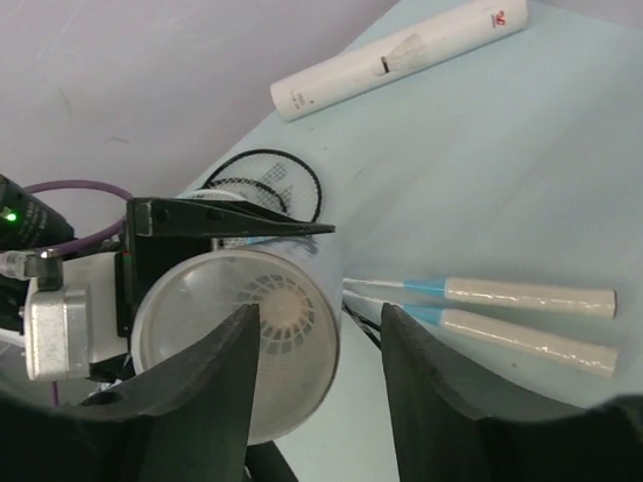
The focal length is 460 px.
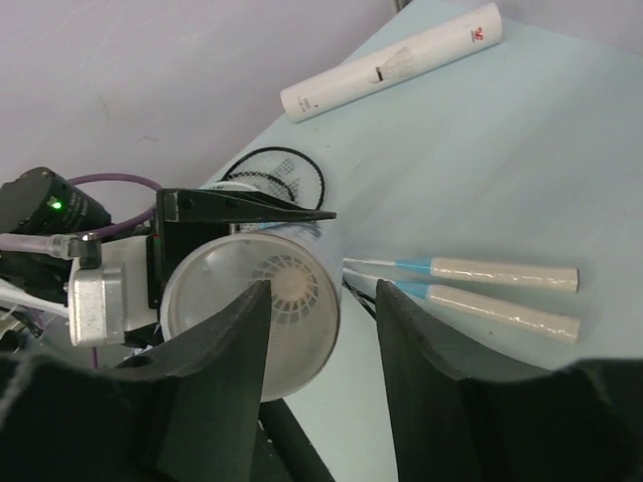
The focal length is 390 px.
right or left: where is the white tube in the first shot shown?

right

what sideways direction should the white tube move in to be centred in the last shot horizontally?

left

